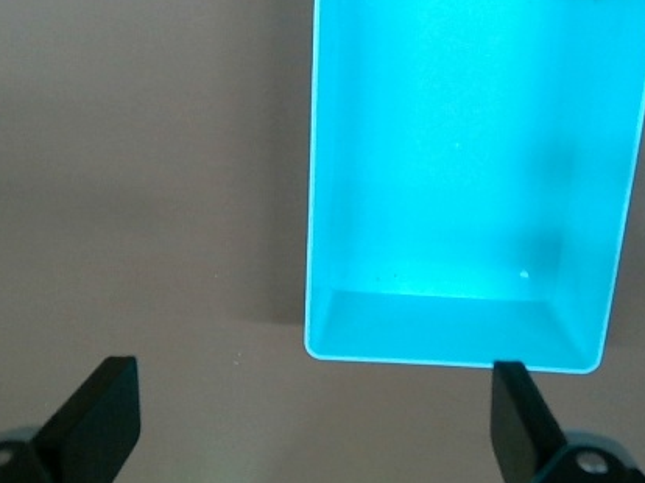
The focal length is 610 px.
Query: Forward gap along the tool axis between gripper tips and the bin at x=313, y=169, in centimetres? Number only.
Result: 28.1
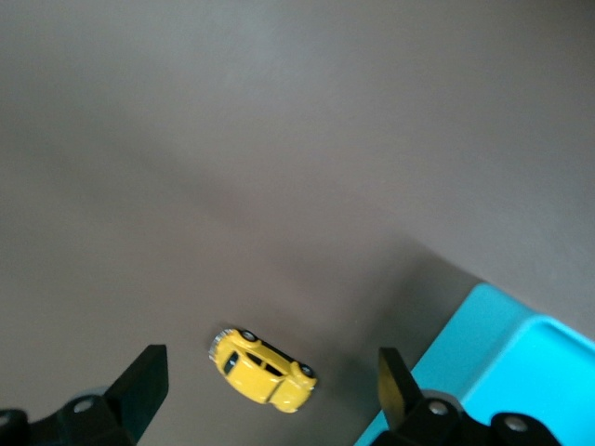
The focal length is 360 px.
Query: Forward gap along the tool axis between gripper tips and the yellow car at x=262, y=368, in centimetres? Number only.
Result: 16.5
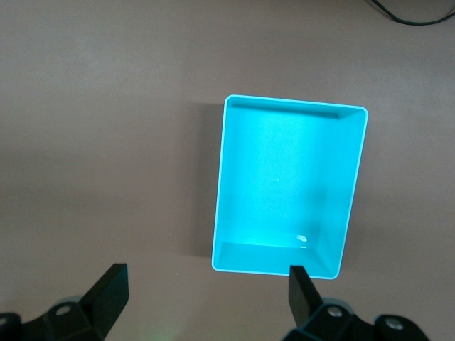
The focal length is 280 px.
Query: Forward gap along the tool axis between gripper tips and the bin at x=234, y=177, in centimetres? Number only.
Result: 42.0
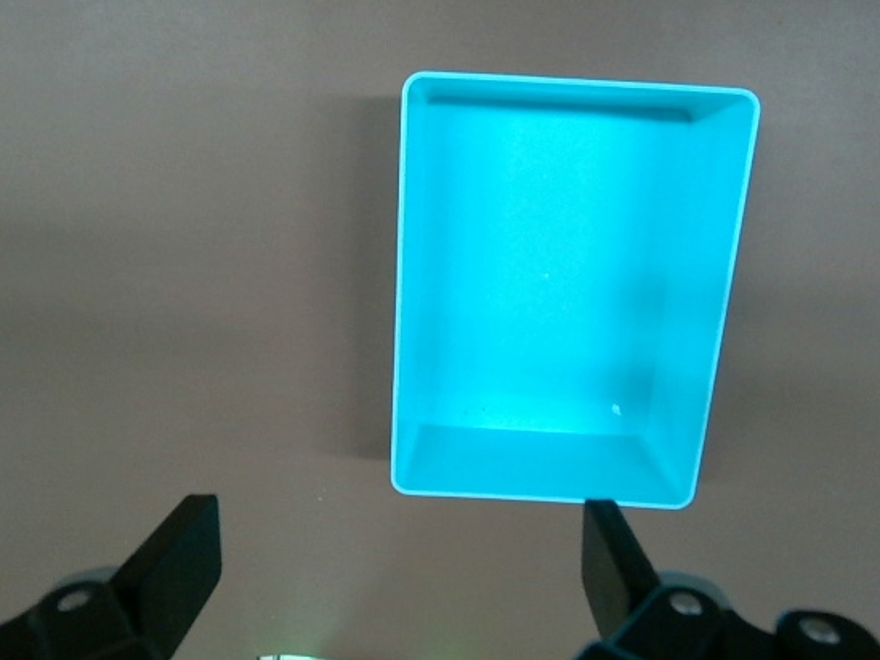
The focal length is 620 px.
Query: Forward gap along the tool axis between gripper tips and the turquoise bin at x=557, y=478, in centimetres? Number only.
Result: 33.6
